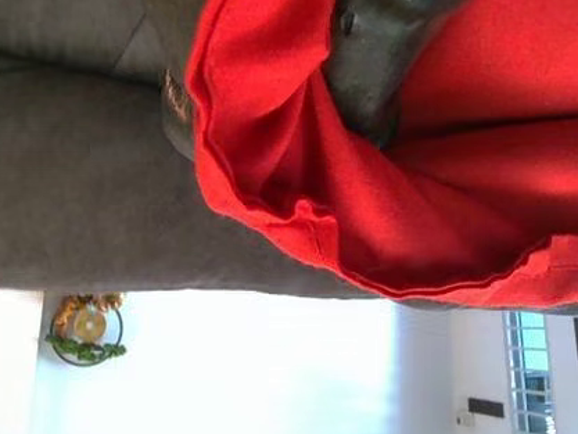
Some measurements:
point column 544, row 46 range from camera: 8 cm
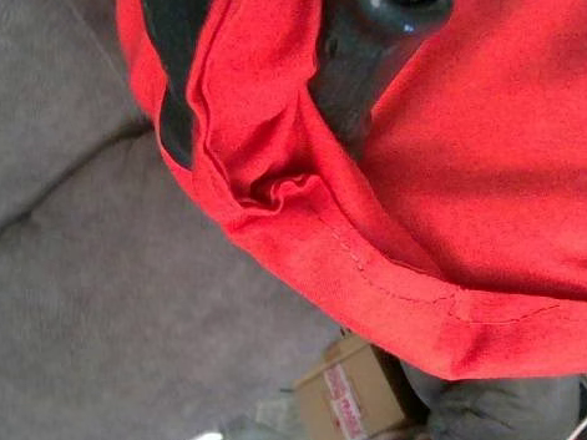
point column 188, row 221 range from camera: 35 cm
